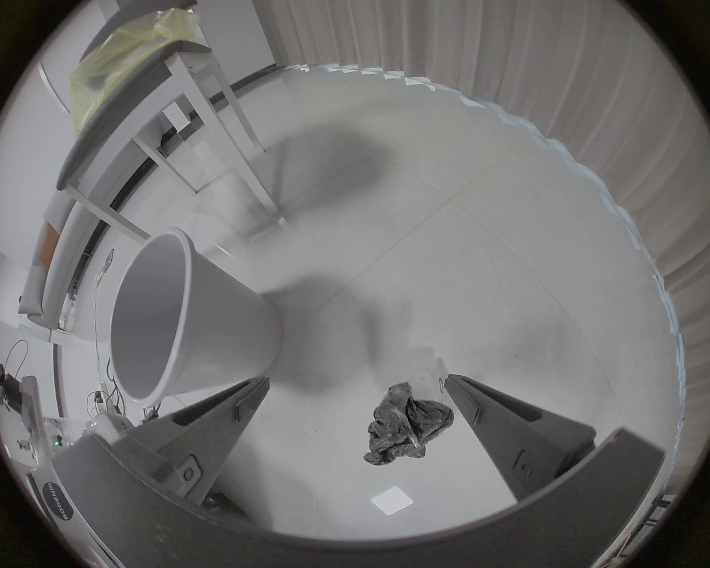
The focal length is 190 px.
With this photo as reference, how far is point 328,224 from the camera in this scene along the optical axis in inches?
17.23

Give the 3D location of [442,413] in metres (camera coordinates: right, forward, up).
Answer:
(0.085, 0.154, -0.124)

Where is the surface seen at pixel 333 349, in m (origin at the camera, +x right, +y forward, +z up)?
(-0.040, 0.345, -0.120)

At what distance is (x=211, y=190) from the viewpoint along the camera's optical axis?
0.589 meters

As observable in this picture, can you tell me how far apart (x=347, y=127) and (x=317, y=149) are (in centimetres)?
15.8

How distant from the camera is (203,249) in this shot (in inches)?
19.18

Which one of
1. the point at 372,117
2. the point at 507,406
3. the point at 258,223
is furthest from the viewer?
the point at 372,117

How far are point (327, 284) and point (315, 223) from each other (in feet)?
0.523

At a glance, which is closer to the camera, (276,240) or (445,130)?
(276,240)

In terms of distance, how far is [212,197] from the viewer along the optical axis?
1.872 feet

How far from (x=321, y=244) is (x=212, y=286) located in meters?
0.269

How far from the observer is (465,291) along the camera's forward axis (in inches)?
13.46

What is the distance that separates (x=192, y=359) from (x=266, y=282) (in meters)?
0.279

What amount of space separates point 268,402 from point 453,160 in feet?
2.498

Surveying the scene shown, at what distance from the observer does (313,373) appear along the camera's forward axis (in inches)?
13.21

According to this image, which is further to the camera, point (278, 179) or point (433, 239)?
point (278, 179)

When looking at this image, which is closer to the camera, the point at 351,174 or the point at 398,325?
the point at 398,325

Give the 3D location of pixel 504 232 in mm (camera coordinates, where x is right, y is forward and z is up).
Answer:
(349, 368, 122)

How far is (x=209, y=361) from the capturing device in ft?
0.574

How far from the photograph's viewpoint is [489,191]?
41.0cm

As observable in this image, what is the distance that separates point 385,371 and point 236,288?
0.275 metres

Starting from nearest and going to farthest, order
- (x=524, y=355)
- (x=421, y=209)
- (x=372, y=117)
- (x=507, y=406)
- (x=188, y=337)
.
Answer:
(x=507, y=406) → (x=188, y=337) → (x=524, y=355) → (x=421, y=209) → (x=372, y=117)

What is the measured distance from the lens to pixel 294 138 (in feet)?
1.988
